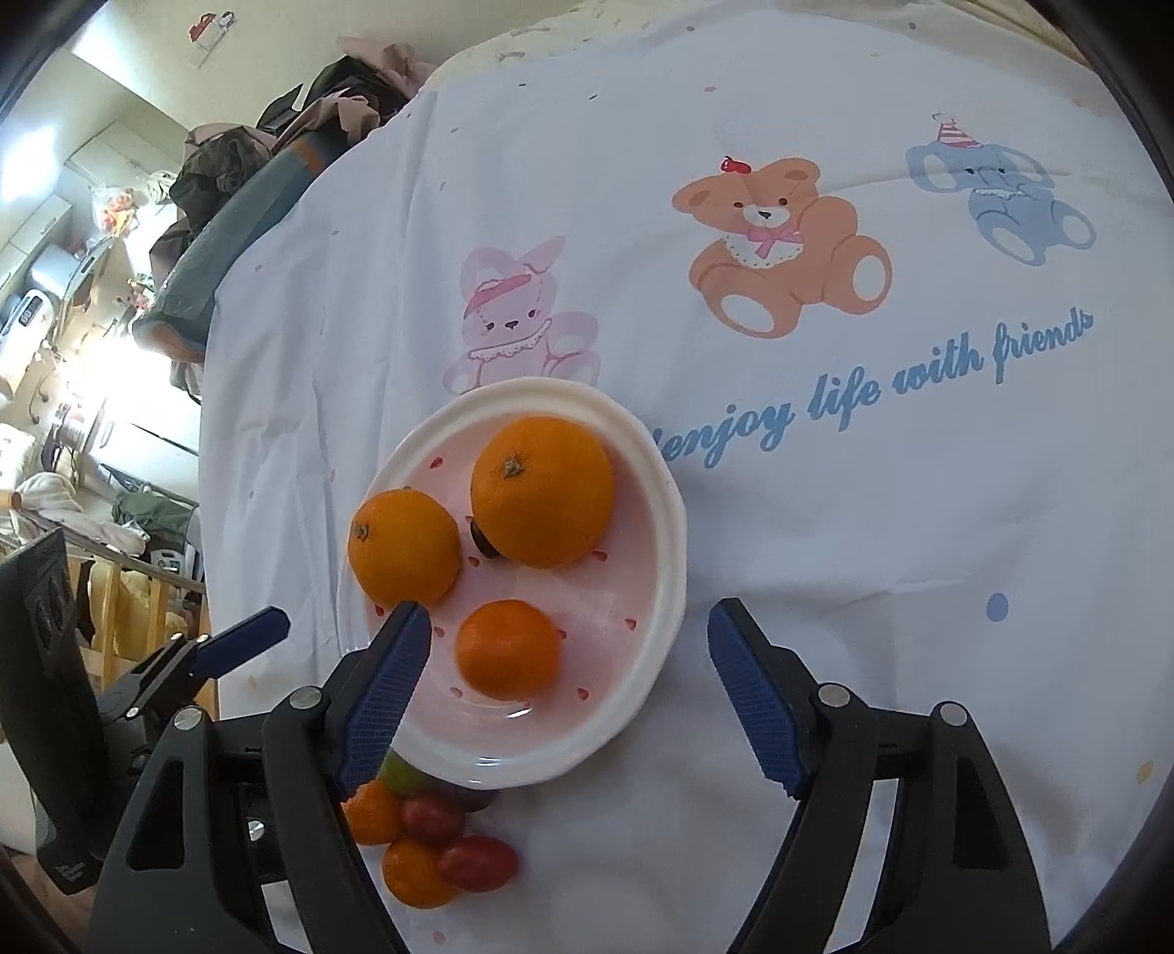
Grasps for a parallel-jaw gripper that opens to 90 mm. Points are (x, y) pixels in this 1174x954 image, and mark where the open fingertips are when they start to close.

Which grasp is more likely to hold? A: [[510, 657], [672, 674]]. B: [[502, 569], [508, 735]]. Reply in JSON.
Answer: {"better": "B", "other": "finger_hits_object"}

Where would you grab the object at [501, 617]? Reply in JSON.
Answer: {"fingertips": [[524, 578], [528, 721]]}

